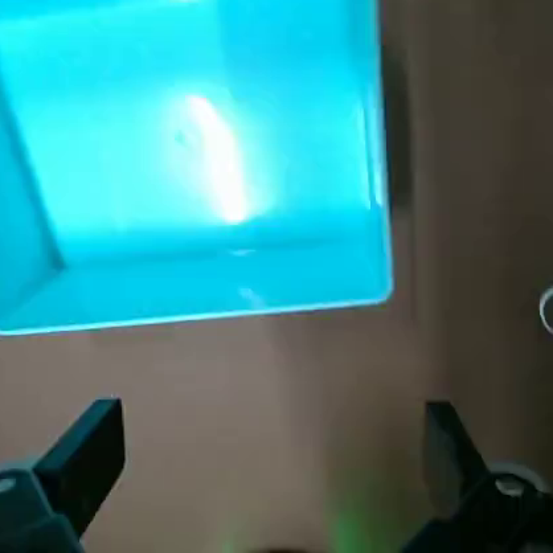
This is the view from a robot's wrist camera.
> Would the gripper have to move left or right to meet the blue box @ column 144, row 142?
Left
> How far away does the blue box sit from the point where this was shot?
~0.441 meters
